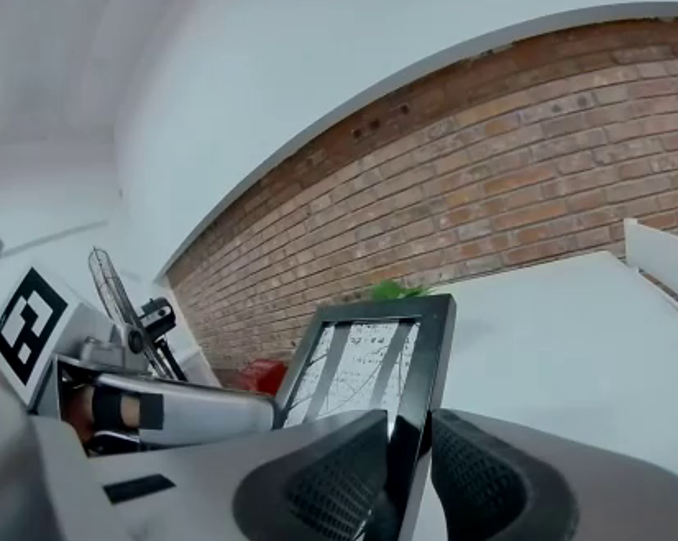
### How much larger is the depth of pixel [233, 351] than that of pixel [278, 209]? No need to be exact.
76 cm.

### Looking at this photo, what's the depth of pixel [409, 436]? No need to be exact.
10 cm.

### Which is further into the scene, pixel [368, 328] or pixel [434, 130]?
Pixel [434, 130].

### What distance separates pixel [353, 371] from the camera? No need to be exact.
14 cm.

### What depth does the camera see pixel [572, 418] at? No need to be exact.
16 cm.

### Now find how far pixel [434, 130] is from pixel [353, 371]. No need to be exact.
84 cm.

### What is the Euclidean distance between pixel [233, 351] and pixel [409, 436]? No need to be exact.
216 cm.

